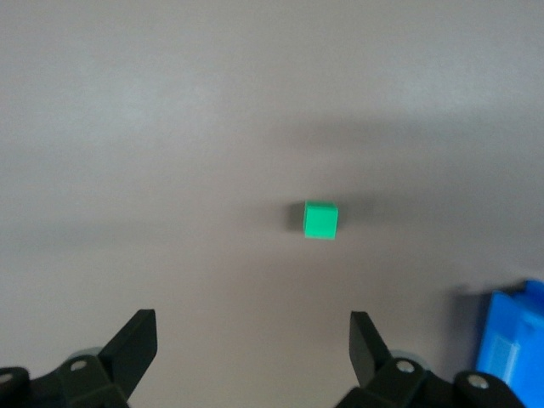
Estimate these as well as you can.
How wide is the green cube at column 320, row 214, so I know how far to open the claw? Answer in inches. 1.4 in or so.
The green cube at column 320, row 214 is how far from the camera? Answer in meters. Close to 0.372 m.
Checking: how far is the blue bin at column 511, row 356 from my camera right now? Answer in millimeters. 390 mm or so.
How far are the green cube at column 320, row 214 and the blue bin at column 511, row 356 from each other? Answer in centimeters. Around 28.8 cm.
